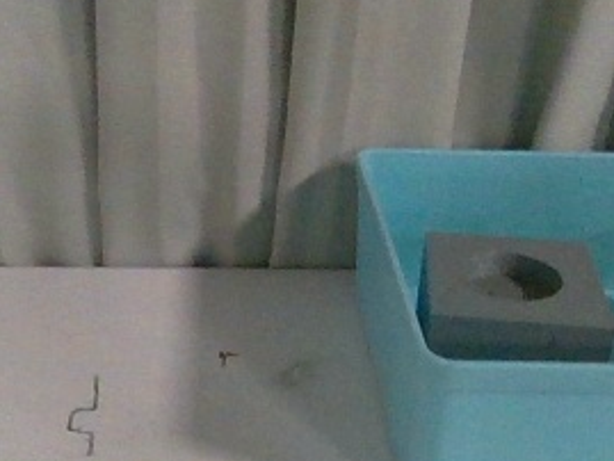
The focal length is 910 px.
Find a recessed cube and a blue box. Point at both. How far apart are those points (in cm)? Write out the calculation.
Recessed cube: at (501, 297), depth ≈ 47.1 cm
Blue box: at (501, 441), depth ≈ 41.3 cm
Difference in the image plane ≈ 6.8 cm
Depth difference = 47.1 - 41.3 = 5.8 cm
Distance = √(difference in the image plane² + depth difference²) = √(6.8² + 5.8²) = 8.9 cm
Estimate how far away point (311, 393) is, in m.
0.540
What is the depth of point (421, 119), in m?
0.590
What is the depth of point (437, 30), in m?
0.556
